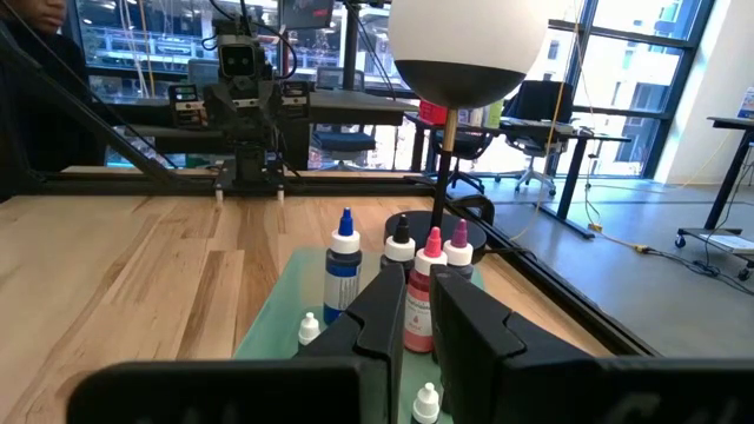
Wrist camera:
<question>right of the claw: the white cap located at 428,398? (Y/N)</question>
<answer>Y.</answer>
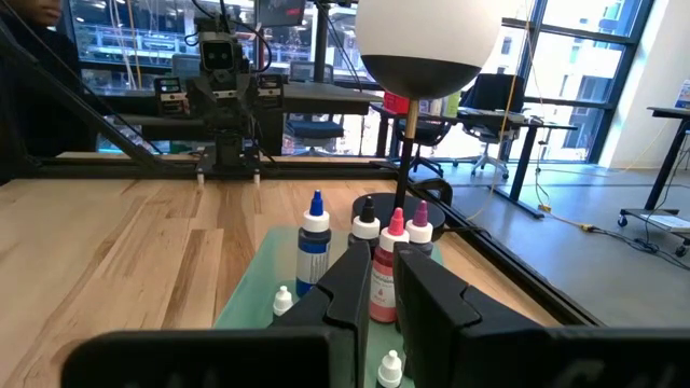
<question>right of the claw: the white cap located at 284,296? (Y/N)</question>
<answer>N.</answer>
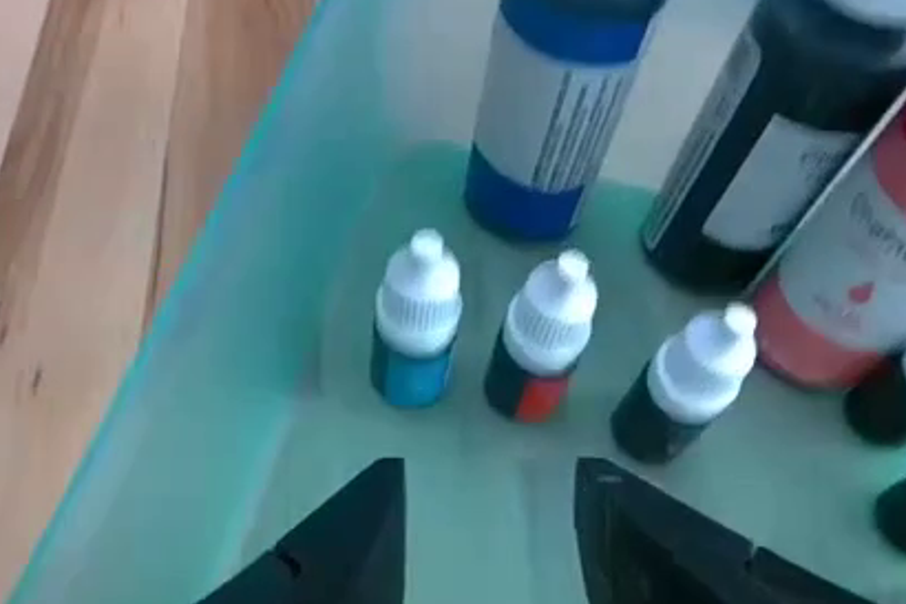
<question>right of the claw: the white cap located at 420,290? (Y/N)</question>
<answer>N.</answer>
